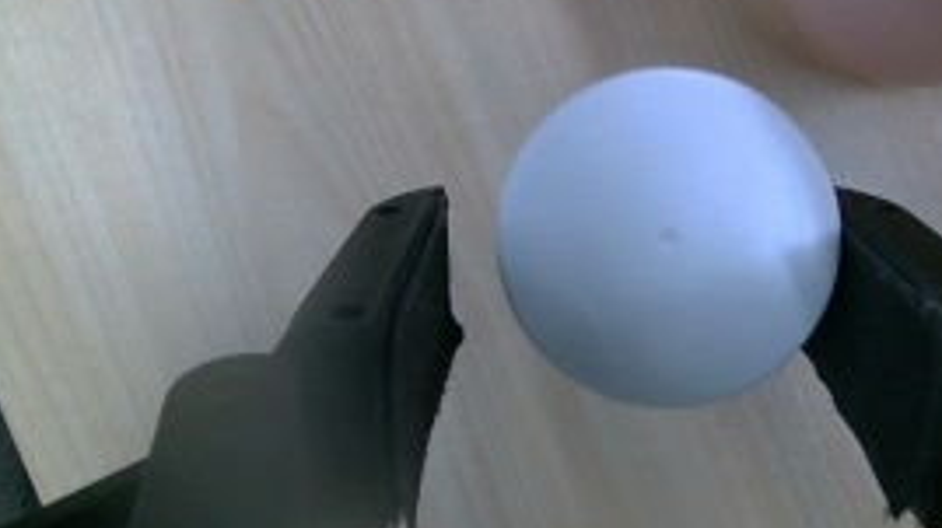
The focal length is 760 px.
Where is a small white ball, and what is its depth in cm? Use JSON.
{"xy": [670, 204], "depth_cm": 8.5}
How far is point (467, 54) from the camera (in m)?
0.15
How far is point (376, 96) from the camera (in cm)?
14.9
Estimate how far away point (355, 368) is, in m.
0.07
